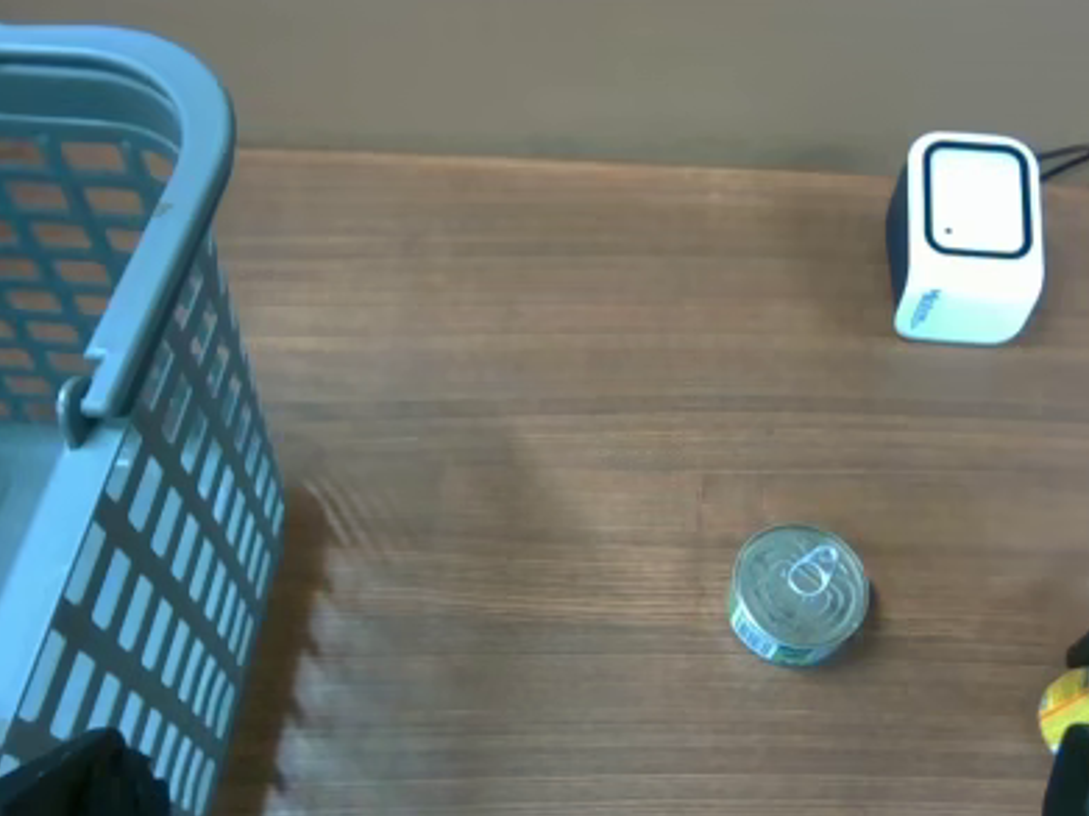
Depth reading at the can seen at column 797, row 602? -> 49.6 centimetres.
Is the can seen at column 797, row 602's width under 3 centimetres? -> No.
